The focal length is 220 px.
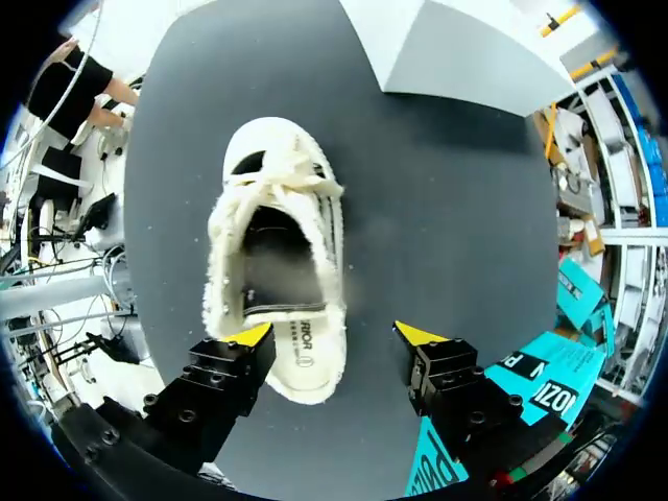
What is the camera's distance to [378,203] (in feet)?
0.703

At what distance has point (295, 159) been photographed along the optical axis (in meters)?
0.130

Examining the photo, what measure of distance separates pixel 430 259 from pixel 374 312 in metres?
0.083

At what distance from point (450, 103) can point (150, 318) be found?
1.583ft

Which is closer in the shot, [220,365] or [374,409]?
[220,365]

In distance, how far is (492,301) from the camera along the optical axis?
229 mm

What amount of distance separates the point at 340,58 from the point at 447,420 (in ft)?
1.089

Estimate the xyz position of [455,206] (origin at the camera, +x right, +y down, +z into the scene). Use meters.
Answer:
(0.139, -0.046, 0.221)

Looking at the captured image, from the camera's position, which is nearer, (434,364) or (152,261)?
(434,364)

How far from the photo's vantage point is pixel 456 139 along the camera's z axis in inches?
8.60

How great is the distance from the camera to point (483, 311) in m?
0.228

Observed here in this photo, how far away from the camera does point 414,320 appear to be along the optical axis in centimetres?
22.1

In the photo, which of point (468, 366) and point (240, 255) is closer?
point (468, 366)

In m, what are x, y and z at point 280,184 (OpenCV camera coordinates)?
(-0.033, -0.038, 0.128)

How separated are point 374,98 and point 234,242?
216 mm

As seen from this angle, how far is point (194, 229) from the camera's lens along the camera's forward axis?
0.663 ft

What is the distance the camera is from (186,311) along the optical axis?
204 millimetres

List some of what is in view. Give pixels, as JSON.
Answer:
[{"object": "shoe", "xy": [277, 271]}]
